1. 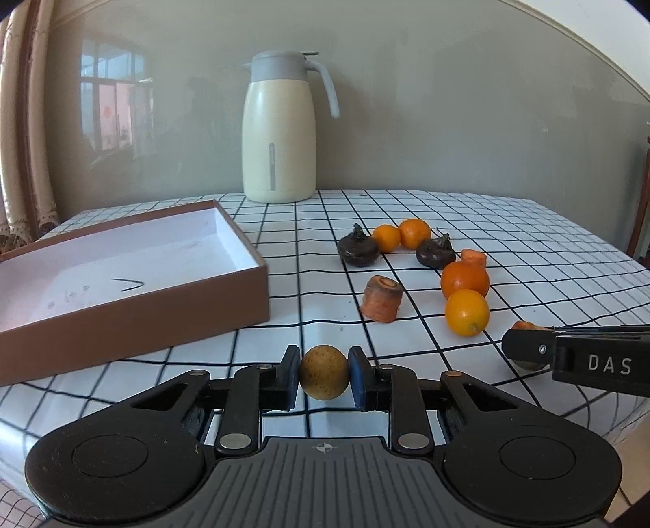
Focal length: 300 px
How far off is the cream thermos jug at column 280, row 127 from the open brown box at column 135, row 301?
About 382 millimeters
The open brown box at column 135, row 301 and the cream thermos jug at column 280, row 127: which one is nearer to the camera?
The open brown box
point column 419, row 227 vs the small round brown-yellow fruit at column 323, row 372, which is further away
Point column 419, row 227
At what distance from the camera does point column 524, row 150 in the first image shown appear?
About 602 millimeters
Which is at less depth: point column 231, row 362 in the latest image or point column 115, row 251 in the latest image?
Point column 231, row 362 in the latest image
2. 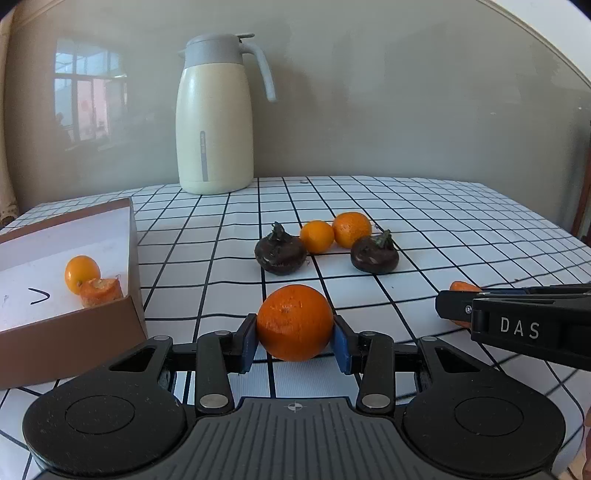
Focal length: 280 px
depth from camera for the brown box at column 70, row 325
About 109 millimeters
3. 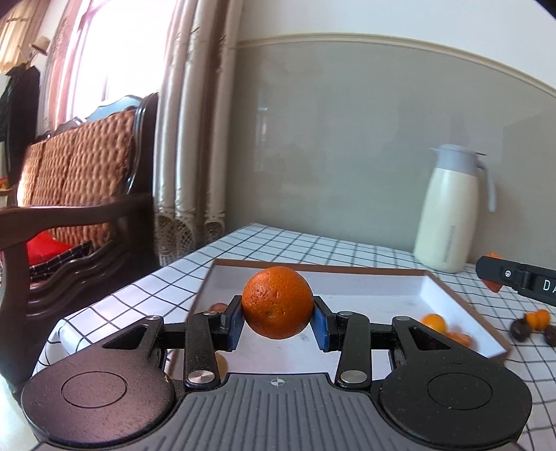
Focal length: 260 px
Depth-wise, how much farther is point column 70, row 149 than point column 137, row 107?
About 165 millimeters
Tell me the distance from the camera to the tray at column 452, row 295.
About 300 millimeters
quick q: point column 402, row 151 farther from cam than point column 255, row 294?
Yes
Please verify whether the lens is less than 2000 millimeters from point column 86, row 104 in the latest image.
Yes
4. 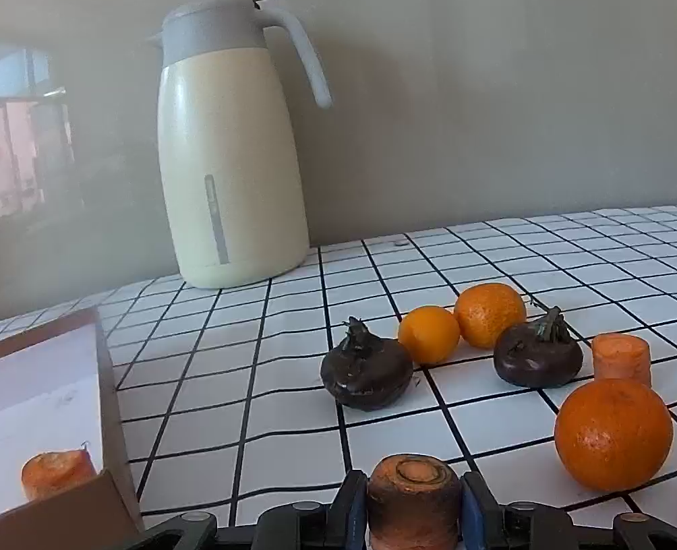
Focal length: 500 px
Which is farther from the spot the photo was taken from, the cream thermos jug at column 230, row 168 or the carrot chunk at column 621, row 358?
The cream thermos jug
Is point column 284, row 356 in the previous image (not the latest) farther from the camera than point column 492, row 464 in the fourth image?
Yes
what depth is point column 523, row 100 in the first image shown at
About 537 millimeters
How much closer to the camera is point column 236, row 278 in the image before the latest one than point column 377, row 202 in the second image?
58 millimeters
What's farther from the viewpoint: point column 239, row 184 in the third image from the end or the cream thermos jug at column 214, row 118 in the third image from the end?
Point column 239, row 184 in the third image from the end
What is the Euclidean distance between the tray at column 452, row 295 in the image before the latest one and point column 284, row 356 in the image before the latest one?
About 252 millimeters
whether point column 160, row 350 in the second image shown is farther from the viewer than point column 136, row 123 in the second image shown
No
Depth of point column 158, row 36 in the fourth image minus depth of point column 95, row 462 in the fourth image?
About 219 millimeters
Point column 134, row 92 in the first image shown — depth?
About 463 millimeters
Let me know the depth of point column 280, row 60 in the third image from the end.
About 437 millimeters
